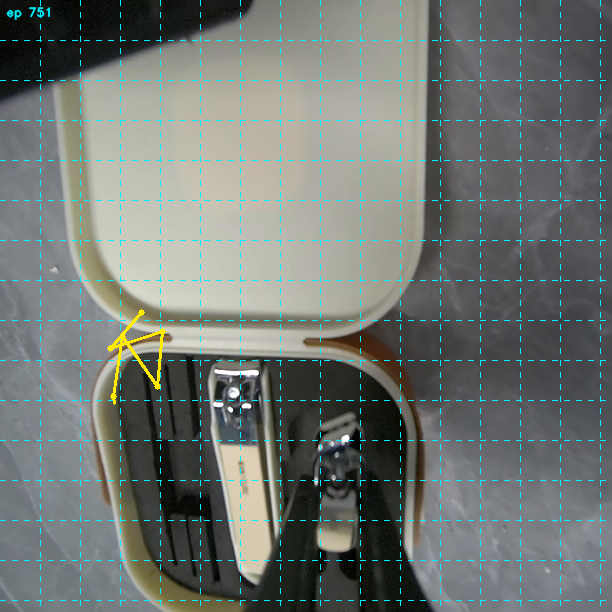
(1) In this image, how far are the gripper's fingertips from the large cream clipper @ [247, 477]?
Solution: 3.2cm
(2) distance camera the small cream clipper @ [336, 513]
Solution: 8.5cm
